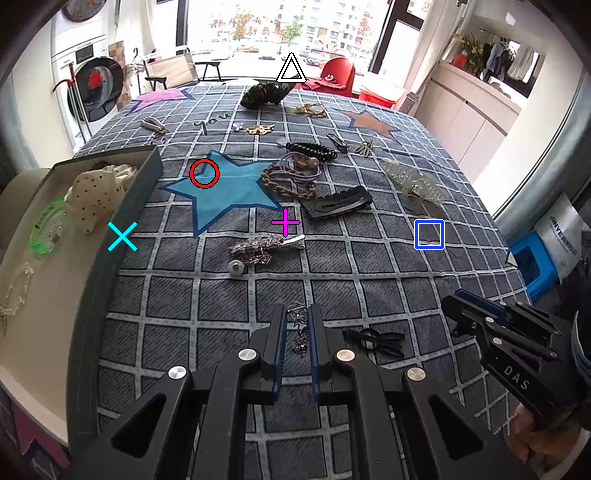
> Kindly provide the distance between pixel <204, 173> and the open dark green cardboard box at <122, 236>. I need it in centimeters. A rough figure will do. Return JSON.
{"estimate_cm": 12}
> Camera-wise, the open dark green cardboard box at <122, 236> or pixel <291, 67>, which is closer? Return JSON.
{"estimate": "open dark green cardboard box at <122, 236>"}
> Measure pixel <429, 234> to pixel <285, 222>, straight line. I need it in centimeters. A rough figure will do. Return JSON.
{"estimate_cm": 17}
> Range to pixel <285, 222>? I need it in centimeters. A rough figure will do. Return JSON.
{"estimate_cm": 21}
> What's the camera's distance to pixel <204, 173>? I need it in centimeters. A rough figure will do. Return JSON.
{"estimate_cm": 23}
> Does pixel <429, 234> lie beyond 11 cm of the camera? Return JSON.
{"estimate": true}
